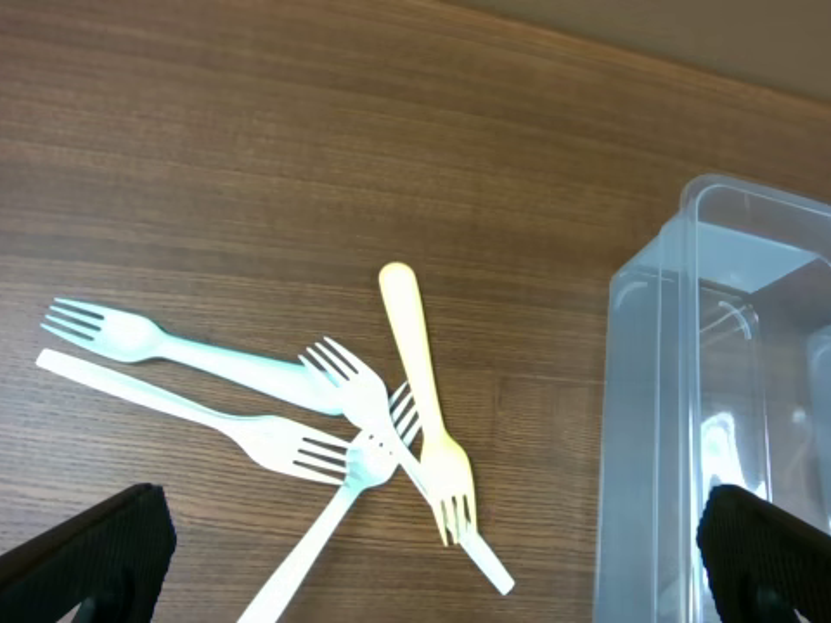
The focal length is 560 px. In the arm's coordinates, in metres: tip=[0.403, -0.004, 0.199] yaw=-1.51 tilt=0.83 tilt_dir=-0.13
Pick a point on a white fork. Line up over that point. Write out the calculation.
White fork: pixel (288, 447)
Where the gripper would land: (353, 518)
Gap right in the image ≈ -0.036 m
Gap up in the image ≈ 0.033 m
Image right, in the arm's axes = (cos(yaw), sin(yaw)) = (cos(-1.51), sin(-1.51)) = (0.061, -0.998)
Image up, in the arm's axes = (-sin(yaw), cos(yaw)) = (0.998, 0.061)
Move = gap right × image right + gap up × image up = -0.036 × (0.061, -0.998) + 0.033 × (0.998, 0.061) = (0.031, 0.038) m
Goal = tip + move = (0.403, -0.004) + (0.031, 0.038) = (0.434, 0.034) m
Length of the move = √(0.031² + 0.038²) = 0.049 m
Already lined up (within 0.02 m)? 0.049 ≥ 0.02, so no
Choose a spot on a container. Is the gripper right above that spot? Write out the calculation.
Container: pixel (769, 388)
Where the gripper would land: (353, 518)
Gap right in the image ≈ 0.269 m
Gap up in the image ≈ 0.083 m
Image right, in the arm's axes = (cos(yaw), sin(yaw)) = (cos(-1.51), sin(-1.51)) = (0.061, -0.998)
Image up, in the arm's axes = (-sin(yaw), cos(yaw)) = (0.998, 0.061)
Move = gap right × image right + gap up × image up = 0.269 × (0.061, -0.998) + 0.083 × (0.998, 0.061) = (0.099, -0.263) m
Goal = tip + move = (0.403, -0.004) + (0.099, -0.263) = (0.502, -0.267) m
Length of the move = √(0.099² + (-0.263)²) = 0.281 m
Lined up (within 0.02 m)? 0.281 ≥ 0.02, so no
